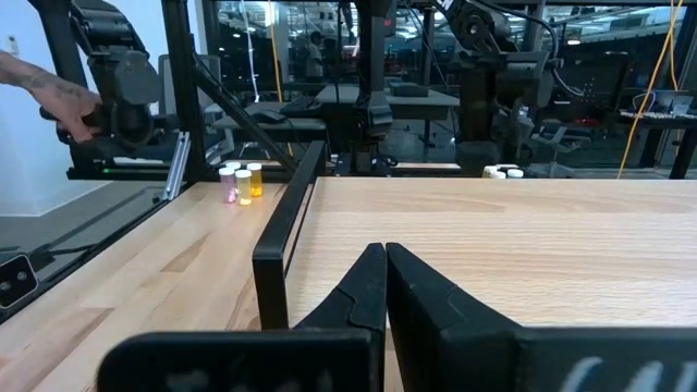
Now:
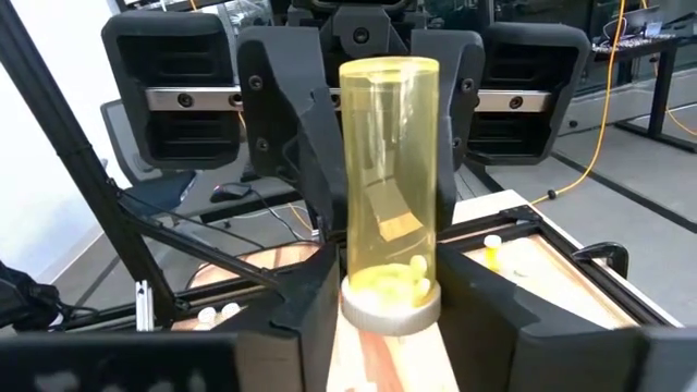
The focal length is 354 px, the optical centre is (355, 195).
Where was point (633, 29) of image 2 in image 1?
[660, 108]
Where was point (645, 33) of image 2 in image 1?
[671, 111]
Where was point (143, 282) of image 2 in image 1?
[186, 133]
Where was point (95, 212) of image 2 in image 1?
[170, 57]
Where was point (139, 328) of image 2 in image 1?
[174, 166]
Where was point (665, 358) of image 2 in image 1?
on the gripper
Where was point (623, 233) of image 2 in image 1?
hidden
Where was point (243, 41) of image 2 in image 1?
moved
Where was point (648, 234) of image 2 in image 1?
hidden
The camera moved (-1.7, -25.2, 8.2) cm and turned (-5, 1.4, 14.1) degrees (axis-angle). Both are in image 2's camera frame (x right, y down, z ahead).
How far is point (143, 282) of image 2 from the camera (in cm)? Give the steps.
Same point in image 1: (186, 133)
Lens distortion: small
Corrected for the turn = (186, 133) rotated by (5, -1.4, -14.1) degrees = (159, 146)
Parallax in y = 146 - 282 = -136 px
Pixels from centre = 146 - 195 = -49 px
Depth = (focal length * move down - pixels from centre * move ahead) / parallax = (354 * (-25.2) - (-49) * 8.2) / (-136) = (-8920.8 - (-401.8)) / (-136) = -8519 / (-136) = 62.6 cm
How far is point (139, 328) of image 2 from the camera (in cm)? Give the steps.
Same point in image 1: (174, 166)
Lens distortion: small
Corrected for the turn = (174, 166) rotated by (5, -1.4, -14.1) degrees = (157, 181)
Parallax in y = 181 - 328 = -147 px
Pixels from centre = 181 - 195 = -14 px
Depth = (focal length * move down - pixels from centre * move ahead) / parallax = (354 * (-25.2) - (-14) * 8.2) / (-147) = (-8920.8 - (-114.8)) / (-147) = -8806 / (-147) = 59.9 cm
